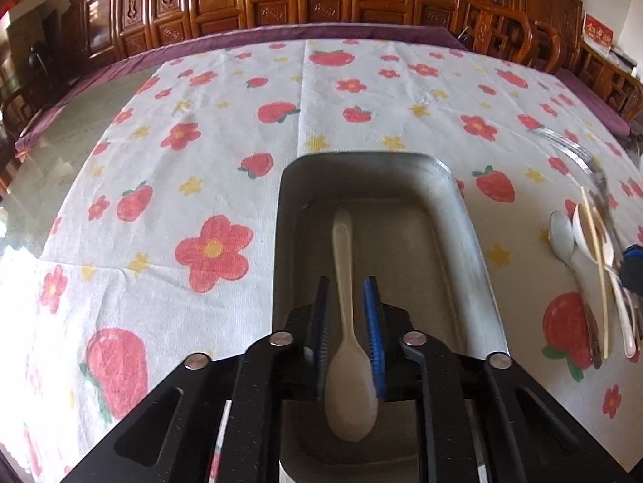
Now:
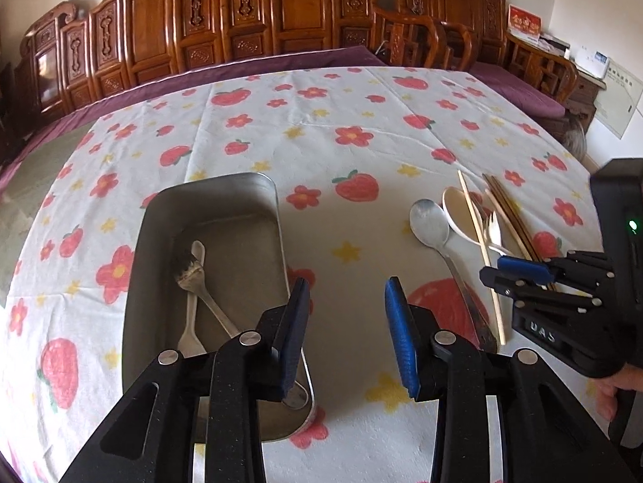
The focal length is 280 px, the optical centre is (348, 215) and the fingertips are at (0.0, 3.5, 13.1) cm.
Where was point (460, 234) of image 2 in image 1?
[583, 249]
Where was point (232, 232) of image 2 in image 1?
[374, 217]
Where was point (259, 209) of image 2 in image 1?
[407, 195]
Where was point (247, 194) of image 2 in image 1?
[403, 175]
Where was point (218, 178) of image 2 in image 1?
[378, 153]
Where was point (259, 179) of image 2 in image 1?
[424, 163]
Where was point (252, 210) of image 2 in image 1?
[398, 195]
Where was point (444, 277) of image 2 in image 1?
[571, 291]
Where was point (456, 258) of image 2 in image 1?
[578, 273]
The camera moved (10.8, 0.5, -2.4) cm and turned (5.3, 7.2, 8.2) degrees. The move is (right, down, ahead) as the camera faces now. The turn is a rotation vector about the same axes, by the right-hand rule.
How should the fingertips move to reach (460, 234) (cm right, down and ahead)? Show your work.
In image 1: (583, 249)
Lens distortion: too large to triangulate
Depth by eye ≈ 25.7 cm
Right of the camera ≈ 10.9 cm
Down from the camera ≈ 1.8 cm
From the fingertips = (right, down, depth) − fingertips = (10.9, 1.8, 25.7) − (0.0, 3.5, 13.1) = (10.9, -1.7, 12.6) cm
Would the fingertips close on that exact spot? no
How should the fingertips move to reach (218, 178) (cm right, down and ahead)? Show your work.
In image 1: (378, 153)
Lens distortion: too large to triangulate
Depth by eye ≈ 23.1 cm
Right of the camera ≈ -11.7 cm
Down from the camera ≈ -3.4 cm
From the fingertips = (right, down, depth) − fingertips = (-11.7, -3.4, 23.1) − (0.0, 3.5, 13.1) = (-11.7, -6.9, 10.0) cm
Would the fingertips close on that exact spot? no
